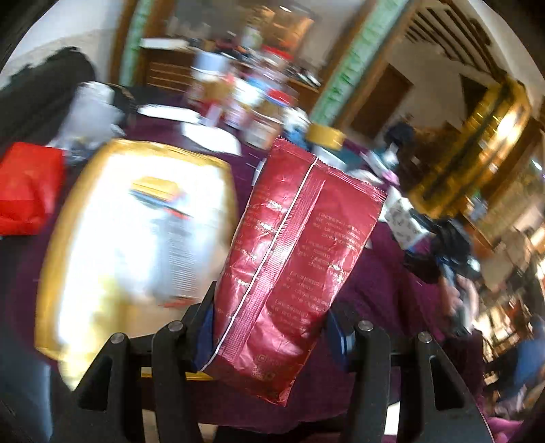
I want to know how far the red bag at (307, 223) is from the camera. Use inches.
=> The camera is 3.8 inches from the red bag at (307, 223).
To pick up the red bag at (307, 223), how wide is it across (inches)?
=> Approximately 2.1 inches.
